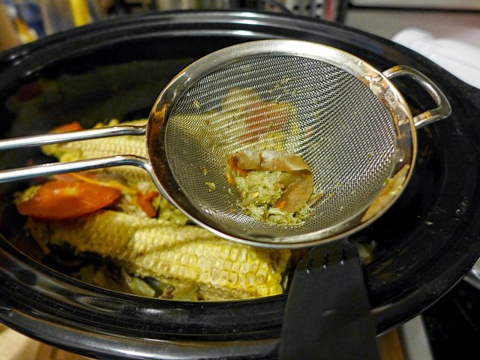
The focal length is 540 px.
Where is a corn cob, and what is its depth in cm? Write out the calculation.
Pixel: (171, 253)
Endpoints: (29, 219), (283, 277)
Apparent span = √((283 - 29)² + (277 - 219)²) = 261 px
True span ≈ 15.7 cm
Distance from the camera = focal length · true span / apparent span = 540 · 15.7 / 261 = 32.5 cm
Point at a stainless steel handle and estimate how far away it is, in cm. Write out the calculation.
Pixel: (430, 88)
Endpoints: (399, 65), (442, 118)
Apparent span = √((442 - 399)² + (118 - 65)²) = 68 px
True span ≈ 3.8 cm
Distance from the camera = focal length · true span / apparent span = 540 · 3.8 / 68 = 30.2 cm
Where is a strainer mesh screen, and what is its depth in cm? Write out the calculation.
Pixel: (283, 125)
Endpoints: (166, 130), (393, 141)
Apparent span = √((393 - 166)² + (141 - 130)²) = 227 px
True span ≈ 14.6 cm
Distance from the camera = focal length · true span / apparent span = 540 · 14.6 / 227 = 34.7 cm
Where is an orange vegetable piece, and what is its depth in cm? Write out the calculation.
Pixel: (67, 199)
Endpoints: (16, 206), (120, 193)
Apparent span = √((120 - 16)² + (206 - 193)²) = 105 px
True span ≈ 6.9 cm
Distance from the camera = focal length · true span / apparent span = 540 · 6.9 / 105 = 35.5 cm
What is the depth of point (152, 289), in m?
0.337
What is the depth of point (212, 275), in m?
0.311
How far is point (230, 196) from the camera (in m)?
0.330
